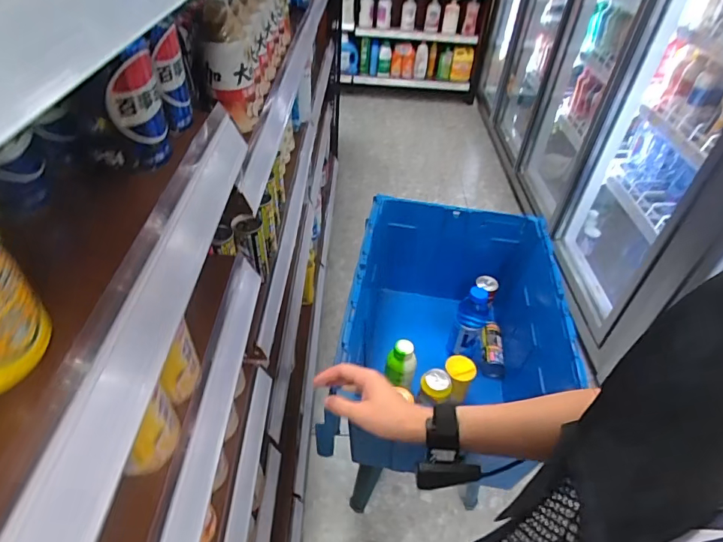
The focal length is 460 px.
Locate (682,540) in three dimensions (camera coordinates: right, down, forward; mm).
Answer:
(146, 123, 207)

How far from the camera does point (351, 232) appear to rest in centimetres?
205.5

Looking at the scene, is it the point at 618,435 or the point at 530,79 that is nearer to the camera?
the point at 618,435

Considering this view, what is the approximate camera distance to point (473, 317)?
3.516ft

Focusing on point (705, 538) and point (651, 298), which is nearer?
point (705, 538)

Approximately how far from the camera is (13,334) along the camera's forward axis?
0.22 meters

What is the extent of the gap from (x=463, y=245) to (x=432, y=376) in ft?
1.16

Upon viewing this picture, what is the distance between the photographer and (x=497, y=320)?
1.11m

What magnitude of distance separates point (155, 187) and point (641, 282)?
1300mm

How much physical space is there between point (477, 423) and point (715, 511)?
0.30 m

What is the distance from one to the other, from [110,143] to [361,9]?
7.412 feet

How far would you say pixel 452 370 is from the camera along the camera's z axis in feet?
3.24

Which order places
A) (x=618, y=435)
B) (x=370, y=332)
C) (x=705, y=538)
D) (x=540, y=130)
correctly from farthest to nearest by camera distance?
(x=540, y=130) → (x=370, y=332) → (x=618, y=435) → (x=705, y=538)

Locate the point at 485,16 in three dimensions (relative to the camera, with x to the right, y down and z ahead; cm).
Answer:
(61.4, -126.1, 225.1)

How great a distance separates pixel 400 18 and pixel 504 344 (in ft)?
6.10

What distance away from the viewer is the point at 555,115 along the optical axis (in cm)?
193.1

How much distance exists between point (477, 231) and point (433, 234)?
10.7cm

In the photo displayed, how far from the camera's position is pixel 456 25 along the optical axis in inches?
88.27

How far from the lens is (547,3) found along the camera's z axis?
1.90 metres

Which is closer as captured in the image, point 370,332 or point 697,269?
point 370,332

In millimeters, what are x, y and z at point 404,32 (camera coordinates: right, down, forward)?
(221, -1222, 2333)

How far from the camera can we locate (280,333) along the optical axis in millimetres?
1327

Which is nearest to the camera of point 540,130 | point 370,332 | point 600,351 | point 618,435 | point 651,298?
point 618,435
